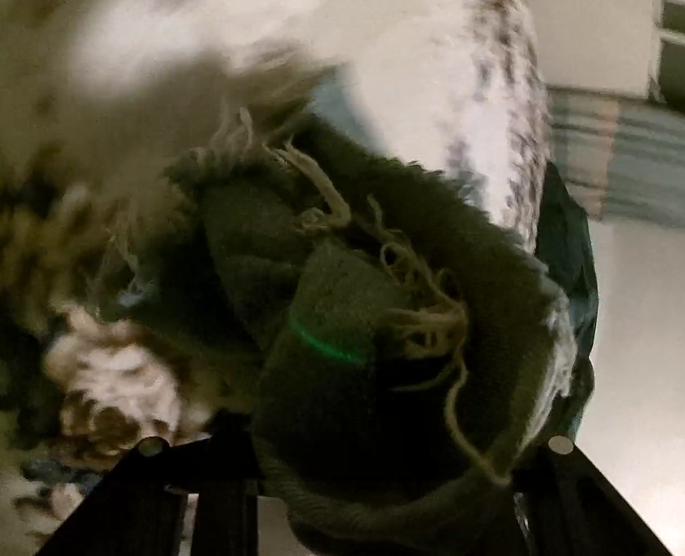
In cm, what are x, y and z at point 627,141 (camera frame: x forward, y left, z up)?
(113.5, -140.1, 66.2)

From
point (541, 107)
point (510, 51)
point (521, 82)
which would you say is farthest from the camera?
point (541, 107)

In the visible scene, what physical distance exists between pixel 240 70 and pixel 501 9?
0.734 m

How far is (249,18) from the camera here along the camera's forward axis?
0.574 ft

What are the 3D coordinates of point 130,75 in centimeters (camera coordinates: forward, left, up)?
(13.3, 11.6, 10.8)

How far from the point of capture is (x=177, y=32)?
14.3 centimetres

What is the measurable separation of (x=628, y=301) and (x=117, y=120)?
2400 mm

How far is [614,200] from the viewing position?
1.599m

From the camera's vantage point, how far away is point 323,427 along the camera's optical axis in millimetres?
73

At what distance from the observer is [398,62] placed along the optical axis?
307 millimetres

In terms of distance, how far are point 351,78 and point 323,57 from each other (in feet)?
0.124

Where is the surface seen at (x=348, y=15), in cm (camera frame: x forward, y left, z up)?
(23.9, -0.4, 23.5)

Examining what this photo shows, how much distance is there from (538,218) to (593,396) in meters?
1.244

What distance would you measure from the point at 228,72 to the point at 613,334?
2.287 meters

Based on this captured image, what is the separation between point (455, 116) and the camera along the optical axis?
1.430 feet

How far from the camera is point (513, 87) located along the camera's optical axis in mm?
674

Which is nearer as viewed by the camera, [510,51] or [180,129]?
[180,129]

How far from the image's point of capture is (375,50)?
27.6 centimetres

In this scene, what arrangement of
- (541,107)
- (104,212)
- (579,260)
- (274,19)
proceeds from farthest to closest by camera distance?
(579,260)
(541,107)
(274,19)
(104,212)

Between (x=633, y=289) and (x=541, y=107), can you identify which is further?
(x=633, y=289)

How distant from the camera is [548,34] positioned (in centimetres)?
94.5

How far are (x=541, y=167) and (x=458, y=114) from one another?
976 millimetres

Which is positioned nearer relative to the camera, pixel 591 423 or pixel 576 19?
pixel 576 19
